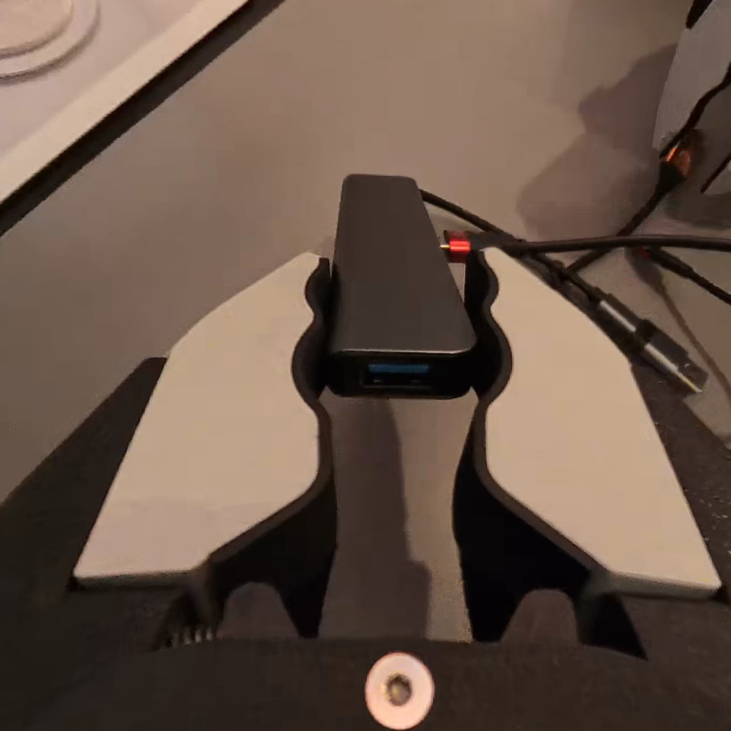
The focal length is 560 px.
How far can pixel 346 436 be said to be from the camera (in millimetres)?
230

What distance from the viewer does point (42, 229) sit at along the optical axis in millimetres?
260

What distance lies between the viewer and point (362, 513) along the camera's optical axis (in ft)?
0.727

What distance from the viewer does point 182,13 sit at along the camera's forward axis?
0.292 metres

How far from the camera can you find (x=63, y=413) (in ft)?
0.774

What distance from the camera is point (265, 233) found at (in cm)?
25.7

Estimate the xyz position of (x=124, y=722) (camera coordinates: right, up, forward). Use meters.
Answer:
(-0.020, -0.029, 0.053)

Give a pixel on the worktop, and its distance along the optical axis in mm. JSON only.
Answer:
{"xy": [374, 3], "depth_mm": 297}

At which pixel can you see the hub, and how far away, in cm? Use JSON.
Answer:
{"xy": [400, 282], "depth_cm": 12.0}

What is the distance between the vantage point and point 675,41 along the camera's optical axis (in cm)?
28.4

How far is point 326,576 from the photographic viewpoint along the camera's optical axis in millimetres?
215

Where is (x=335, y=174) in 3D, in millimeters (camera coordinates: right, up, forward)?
(-14, 95, 265)
